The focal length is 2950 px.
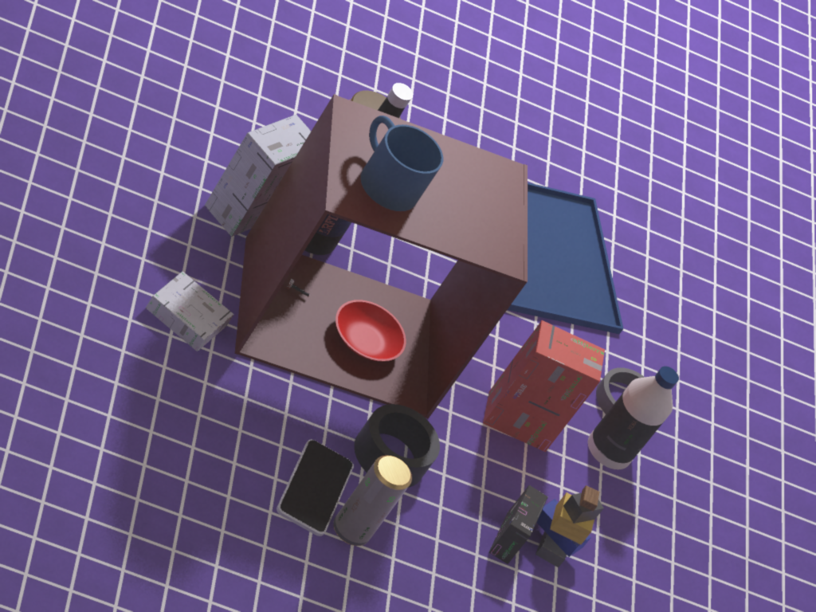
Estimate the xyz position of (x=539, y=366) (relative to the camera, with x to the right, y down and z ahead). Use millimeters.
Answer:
(178, 82, 3966)

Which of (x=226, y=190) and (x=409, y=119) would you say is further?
(x=409, y=119)

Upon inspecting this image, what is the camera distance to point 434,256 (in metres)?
4.234

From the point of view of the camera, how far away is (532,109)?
14.933 ft

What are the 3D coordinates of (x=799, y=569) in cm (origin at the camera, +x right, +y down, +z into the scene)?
(55.1, 37.1, 414.9)

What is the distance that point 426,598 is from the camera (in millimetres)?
3802

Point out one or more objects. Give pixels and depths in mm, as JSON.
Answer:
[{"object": "bottle", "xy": [633, 419], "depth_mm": 4042}, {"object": "can", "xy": [372, 500], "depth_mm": 3737}]

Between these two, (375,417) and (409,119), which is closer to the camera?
(375,417)

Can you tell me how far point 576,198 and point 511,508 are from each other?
2.197 ft

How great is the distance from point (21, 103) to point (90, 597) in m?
0.818

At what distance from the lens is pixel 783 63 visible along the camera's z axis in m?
4.929

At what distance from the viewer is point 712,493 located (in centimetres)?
416.9

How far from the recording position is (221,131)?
4205 millimetres

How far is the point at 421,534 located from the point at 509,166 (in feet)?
1.669

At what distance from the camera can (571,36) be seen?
4.717 m

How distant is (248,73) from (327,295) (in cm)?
41.9

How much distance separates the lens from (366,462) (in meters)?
3.893

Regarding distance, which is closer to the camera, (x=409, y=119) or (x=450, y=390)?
(x=450, y=390)
